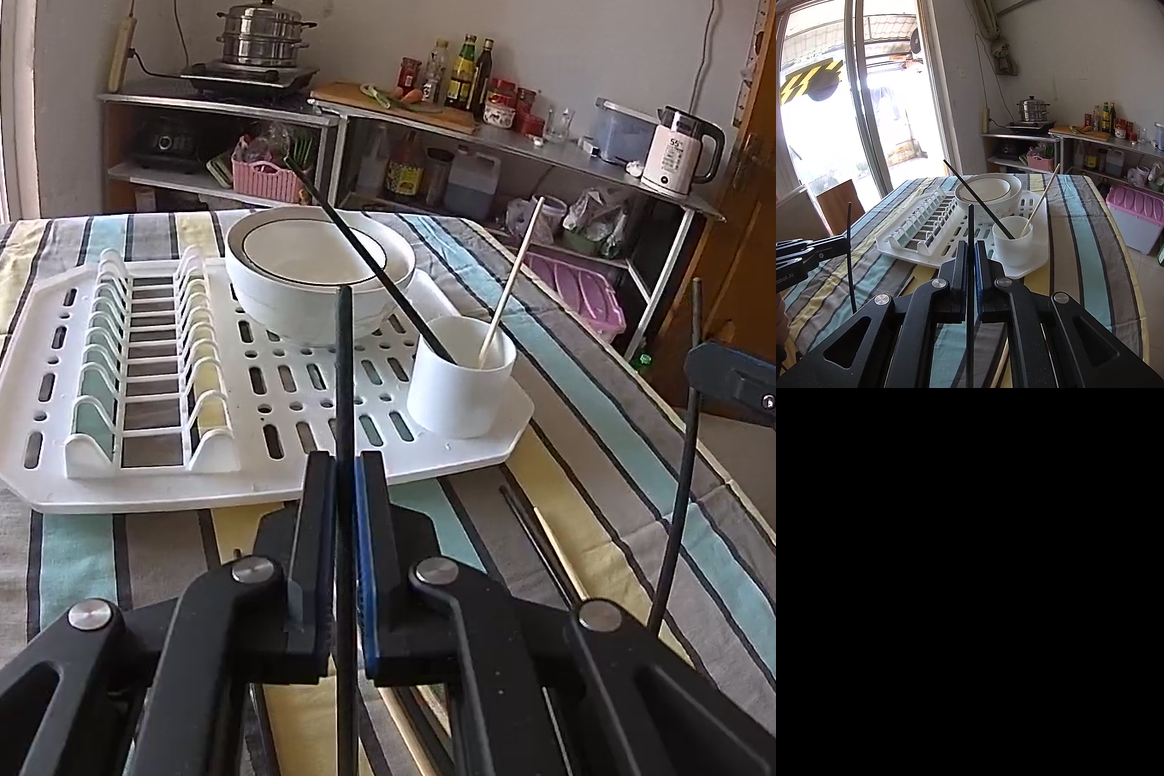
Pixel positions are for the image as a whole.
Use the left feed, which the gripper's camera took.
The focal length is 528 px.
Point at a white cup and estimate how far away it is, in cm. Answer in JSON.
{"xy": [462, 387], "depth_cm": 33.5}
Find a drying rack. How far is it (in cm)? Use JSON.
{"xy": [47, 416], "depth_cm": 31.1}
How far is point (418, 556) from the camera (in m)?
0.087
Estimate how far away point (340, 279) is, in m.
0.447
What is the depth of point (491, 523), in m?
0.313
